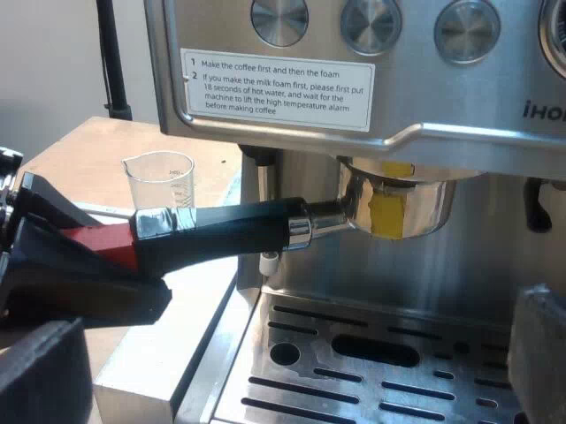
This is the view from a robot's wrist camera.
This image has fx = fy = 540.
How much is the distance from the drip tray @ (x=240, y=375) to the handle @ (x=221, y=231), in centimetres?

About 11.9 centimetres.

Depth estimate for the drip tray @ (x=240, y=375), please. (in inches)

About 12.9 inches.

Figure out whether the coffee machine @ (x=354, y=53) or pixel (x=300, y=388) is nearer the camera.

The coffee machine @ (x=354, y=53).

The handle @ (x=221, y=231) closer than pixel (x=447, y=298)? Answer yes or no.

Yes.

